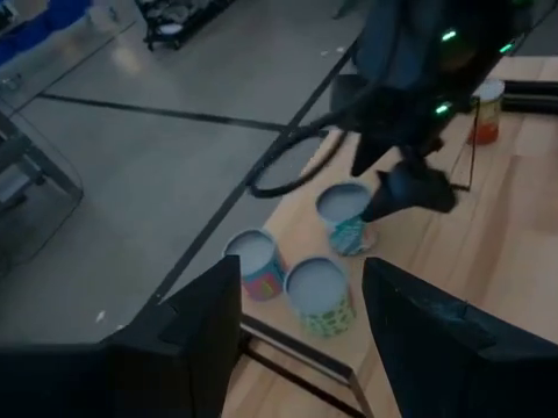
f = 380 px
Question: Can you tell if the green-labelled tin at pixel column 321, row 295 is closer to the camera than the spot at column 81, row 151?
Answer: Yes

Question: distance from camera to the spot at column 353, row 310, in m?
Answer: 0.40 meters

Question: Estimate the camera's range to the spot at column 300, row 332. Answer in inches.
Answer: 16 inches

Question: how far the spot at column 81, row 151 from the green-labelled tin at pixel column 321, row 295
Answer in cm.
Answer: 325 centimeters

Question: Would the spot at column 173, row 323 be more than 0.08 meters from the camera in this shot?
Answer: No

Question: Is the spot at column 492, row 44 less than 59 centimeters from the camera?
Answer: Yes

